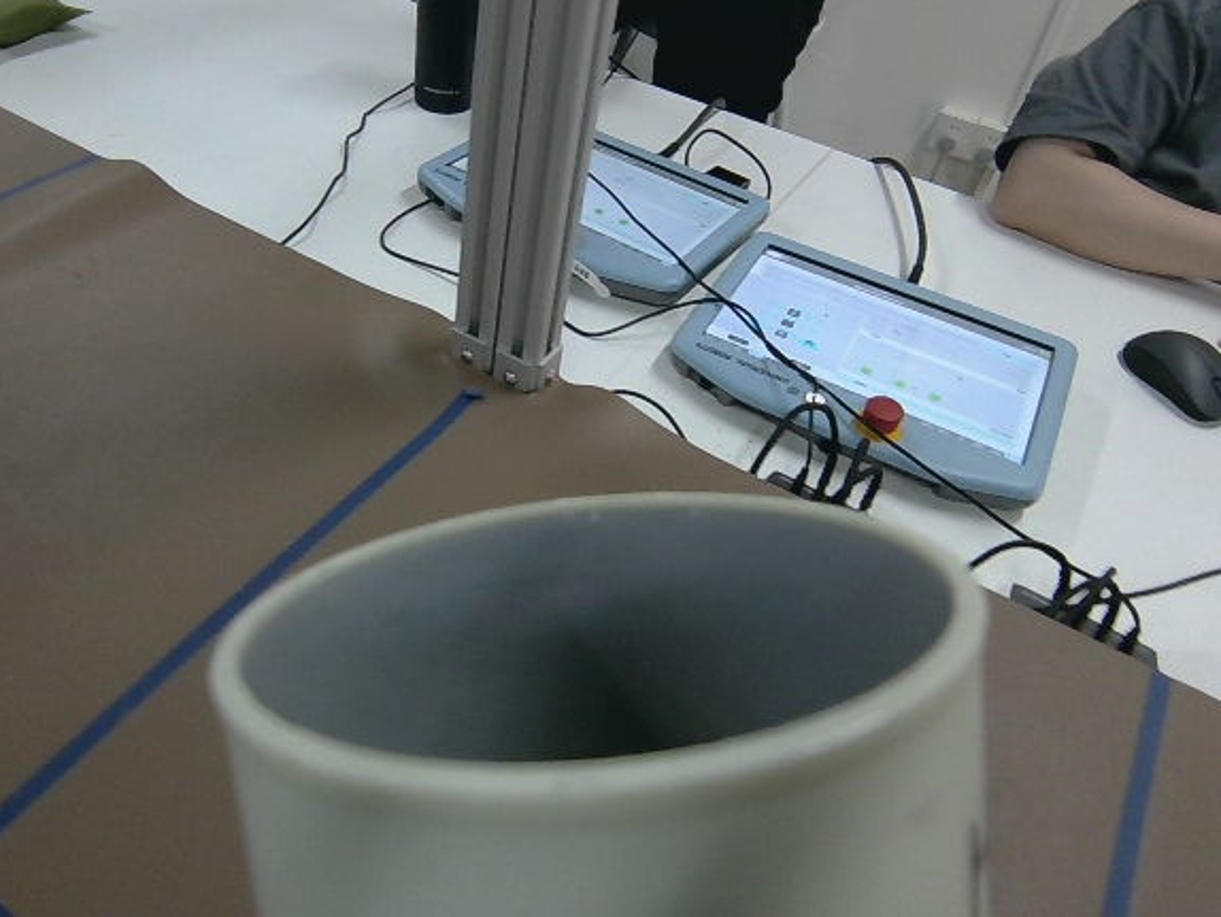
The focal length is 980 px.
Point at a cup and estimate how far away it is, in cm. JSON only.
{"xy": [613, 705], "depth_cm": 15.0}
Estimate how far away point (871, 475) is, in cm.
64.2
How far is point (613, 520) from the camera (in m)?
0.14
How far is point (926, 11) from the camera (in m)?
2.15
